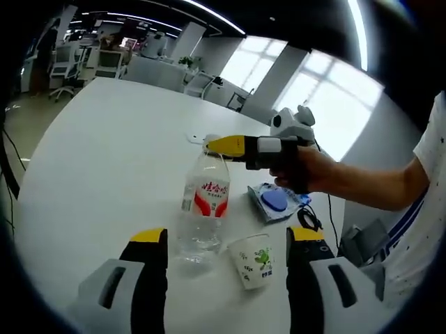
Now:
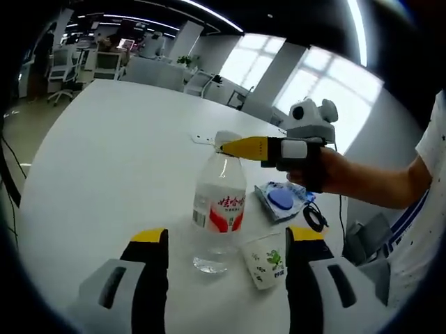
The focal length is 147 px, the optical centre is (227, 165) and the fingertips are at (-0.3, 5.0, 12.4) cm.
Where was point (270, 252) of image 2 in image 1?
[257, 252]
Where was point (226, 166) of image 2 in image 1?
[214, 163]
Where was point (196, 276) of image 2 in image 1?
[184, 273]
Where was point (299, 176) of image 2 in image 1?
[282, 177]
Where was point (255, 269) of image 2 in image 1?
[243, 268]
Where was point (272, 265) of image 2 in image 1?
[260, 265]
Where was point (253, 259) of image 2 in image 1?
[241, 258]
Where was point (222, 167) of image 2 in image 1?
[210, 164]
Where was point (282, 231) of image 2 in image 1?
[274, 231]
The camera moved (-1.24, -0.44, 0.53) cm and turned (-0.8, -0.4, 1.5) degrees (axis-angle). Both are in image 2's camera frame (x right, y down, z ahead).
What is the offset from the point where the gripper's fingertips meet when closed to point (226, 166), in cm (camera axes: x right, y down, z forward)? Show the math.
In image 1: (214, 163)
Lens distortion: small
Without the rotation = (214, 163) rotated by (0.8, 0.4, -1.5) degrees = (215, 161)
Parallax in x = 215 - 226 = -11 px
Pixels from centre = 215 - 227 = -12 px
Depth = (focal length * move right - pixels from centre * move ahead) / parallax = (147 * (-1.24) - (-12) * 0.53) / (-11) = (-182.28 - (-6.36)) / (-11) = -175.92 / (-11) = 16.0 cm
Right of the camera = (x - centre x) * depth / focal length = (226 - 227) * 16.0 / 147 = -0.1 cm
Down from the camera = (y - centre y) * depth / focal length = (166 - 165) * 16.0 / 147 = 0.1 cm
Offset = (right, down, depth) - fingertips = (-0.1, 0.1, 16.0) - (-0.3, 5.0, 12.4) = (0.2, -4.9, 3.6) cm
Between the fingers? no
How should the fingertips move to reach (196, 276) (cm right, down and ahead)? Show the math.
In image 1: (184, 273)
Lens distortion: too large to triangulate
Depth ≈ 15.4 cm
Right of the camera ≈ -4.2 cm
Down from the camera ≈ 15.1 cm
Offset = (right, down, depth) - fingertips = (-4.2, 15.1, 15.4) - (-0.3, 5.0, 12.4) = (-3.9, 10.1, 3.0) cm
Between the fingers? no
